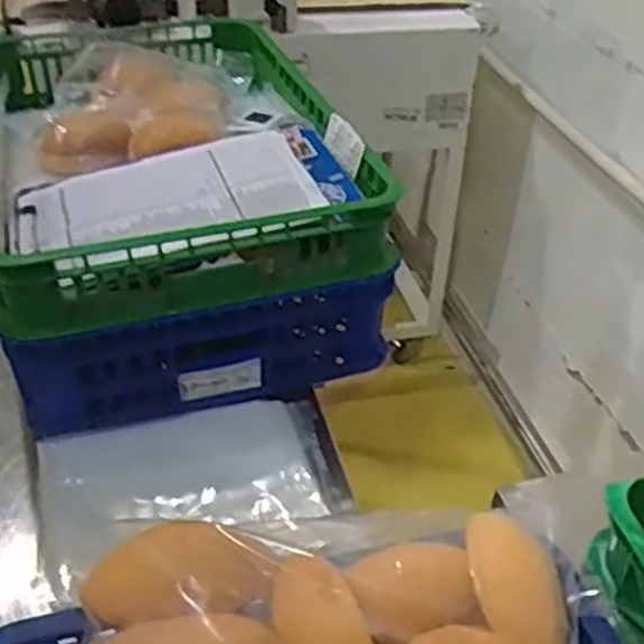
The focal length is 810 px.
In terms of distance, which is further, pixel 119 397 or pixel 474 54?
pixel 474 54

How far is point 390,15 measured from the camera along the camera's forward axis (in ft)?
5.938

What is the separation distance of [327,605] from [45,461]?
0.439 m

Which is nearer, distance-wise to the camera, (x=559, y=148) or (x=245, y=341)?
(x=245, y=341)

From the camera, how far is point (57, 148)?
0.956 meters

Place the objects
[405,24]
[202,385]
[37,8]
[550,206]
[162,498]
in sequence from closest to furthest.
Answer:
[162,498]
[202,385]
[37,8]
[405,24]
[550,206]

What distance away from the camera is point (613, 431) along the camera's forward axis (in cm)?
175.9

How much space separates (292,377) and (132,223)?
9.55 inches

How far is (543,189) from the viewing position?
6.626 ft

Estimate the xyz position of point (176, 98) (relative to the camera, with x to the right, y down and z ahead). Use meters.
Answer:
(-0.186, -0.285, 1.066)

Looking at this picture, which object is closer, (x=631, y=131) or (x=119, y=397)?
(x=119, y=397)

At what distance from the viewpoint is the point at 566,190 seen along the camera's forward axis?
194.0 cm

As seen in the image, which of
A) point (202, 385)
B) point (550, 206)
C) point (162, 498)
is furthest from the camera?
point (550, 206)

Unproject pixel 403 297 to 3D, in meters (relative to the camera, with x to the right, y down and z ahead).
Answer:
(0.232, -0.068, 2.320)

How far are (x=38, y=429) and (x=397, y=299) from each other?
157.7 cm

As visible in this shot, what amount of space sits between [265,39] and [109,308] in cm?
49.5

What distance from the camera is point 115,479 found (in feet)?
2.568

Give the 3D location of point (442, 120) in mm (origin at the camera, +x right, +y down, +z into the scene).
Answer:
(282, -472, 1926)

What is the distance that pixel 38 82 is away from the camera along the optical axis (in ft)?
3.710

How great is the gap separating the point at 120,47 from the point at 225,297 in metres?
0.510

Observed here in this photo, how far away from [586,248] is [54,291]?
4.725ft

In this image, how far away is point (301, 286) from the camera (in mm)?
854

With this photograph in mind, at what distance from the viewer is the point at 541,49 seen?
74.01 inches
